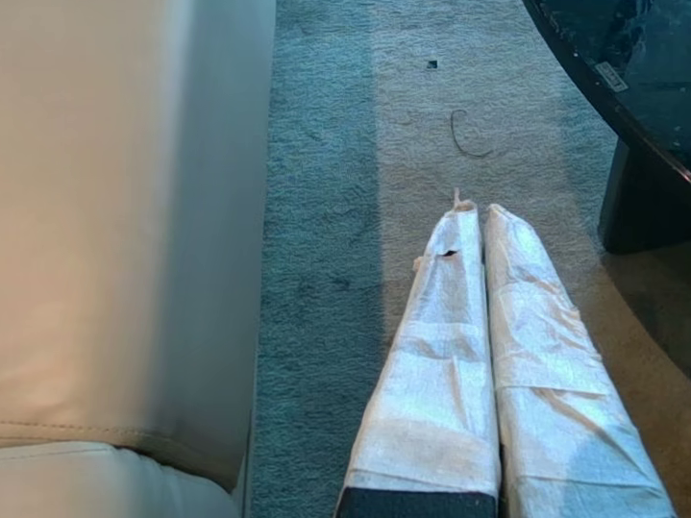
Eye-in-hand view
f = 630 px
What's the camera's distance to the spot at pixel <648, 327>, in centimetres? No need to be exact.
78 centimetres, roughly.
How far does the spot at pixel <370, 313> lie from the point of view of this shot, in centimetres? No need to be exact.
It's about 82 centimetres away.
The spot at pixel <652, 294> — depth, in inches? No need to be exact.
About 31 inches.
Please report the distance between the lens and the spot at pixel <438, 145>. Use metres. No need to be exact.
I'd say 0.95 metres.
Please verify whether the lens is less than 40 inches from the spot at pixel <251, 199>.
Yes
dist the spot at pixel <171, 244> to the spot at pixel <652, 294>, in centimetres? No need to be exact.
About 65 centimetres, straight-line.
